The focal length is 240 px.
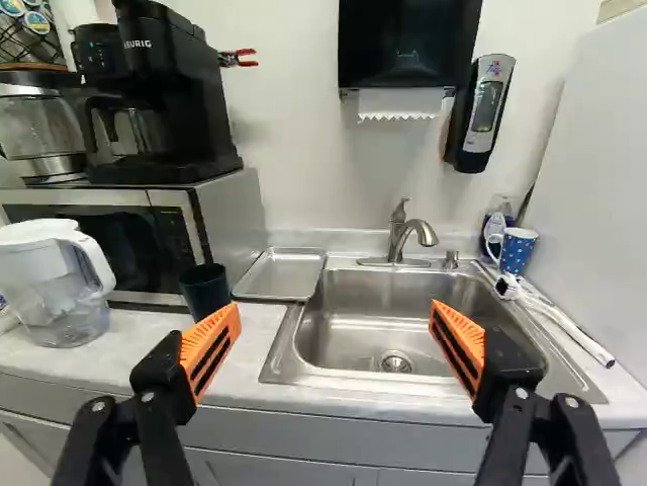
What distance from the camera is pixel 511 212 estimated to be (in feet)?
2.66

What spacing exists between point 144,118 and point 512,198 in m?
1.09

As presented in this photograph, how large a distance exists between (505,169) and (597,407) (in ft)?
2.23

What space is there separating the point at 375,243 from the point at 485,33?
679mm

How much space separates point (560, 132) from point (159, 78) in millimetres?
1008

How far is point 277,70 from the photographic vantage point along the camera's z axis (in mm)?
736

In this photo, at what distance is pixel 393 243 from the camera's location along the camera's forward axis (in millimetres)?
813

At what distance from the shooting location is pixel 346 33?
0.51 m

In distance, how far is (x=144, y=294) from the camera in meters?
0.61

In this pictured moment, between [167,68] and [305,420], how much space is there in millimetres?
720

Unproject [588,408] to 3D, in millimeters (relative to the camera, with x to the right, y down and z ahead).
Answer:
(107, 64, 96)

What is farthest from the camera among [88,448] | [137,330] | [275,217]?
[275,217]

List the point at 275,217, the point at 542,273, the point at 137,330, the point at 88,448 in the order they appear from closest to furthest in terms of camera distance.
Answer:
the point at 88,448
the point at 137,330
the point at 542,273
the point at 275,217

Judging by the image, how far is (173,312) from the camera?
0.63 metres

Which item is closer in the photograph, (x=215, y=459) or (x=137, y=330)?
(x=215, y=459)

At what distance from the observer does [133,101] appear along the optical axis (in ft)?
1.77

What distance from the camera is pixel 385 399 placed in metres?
0.43

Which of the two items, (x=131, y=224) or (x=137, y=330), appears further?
(x=137, y=330)

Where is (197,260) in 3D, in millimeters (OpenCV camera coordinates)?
(-306, 12, 548)

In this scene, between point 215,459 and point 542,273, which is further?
point 542,273

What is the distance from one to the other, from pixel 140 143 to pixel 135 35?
0.23 m

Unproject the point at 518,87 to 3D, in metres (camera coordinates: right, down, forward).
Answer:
(0.541, -0.488, 0.684)

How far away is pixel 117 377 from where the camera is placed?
18.45 inches
